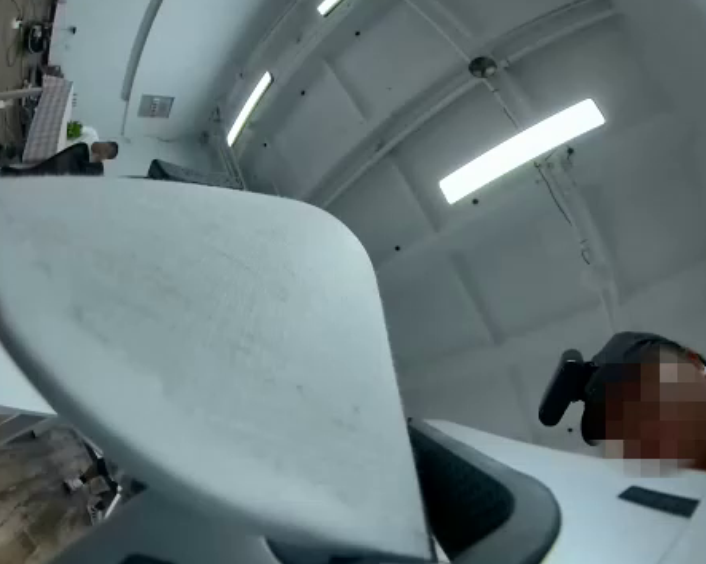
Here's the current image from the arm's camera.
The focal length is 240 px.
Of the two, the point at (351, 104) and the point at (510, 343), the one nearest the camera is the point at (510, 343).
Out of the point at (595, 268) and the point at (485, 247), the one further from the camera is the point at (485, 247).
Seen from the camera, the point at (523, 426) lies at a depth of 225 centimeters.
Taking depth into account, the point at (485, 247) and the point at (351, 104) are 236 centimeters apart.
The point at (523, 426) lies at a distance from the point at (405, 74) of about 447 centimeters.
